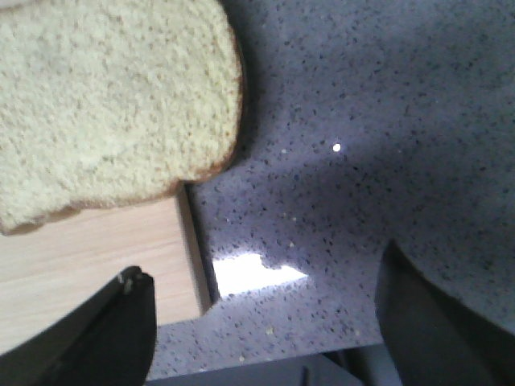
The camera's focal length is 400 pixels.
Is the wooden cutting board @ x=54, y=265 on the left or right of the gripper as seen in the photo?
Going by the photo, left.
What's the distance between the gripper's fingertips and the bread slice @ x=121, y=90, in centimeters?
Something like 13.3 centimeters.
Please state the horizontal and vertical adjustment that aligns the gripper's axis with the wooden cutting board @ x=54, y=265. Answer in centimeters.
Move the gripper 11.7 centimeters to the left and 5.1 centimeters down.
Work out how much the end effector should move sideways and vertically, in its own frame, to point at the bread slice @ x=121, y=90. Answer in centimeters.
To center the bread slice @ x=121, y=90 on the tool axis, the gripper moves 7.0 centimeters to the left and 4.5 centimeters up.
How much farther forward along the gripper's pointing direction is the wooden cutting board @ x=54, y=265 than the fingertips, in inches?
Around 3.8 inches to go.
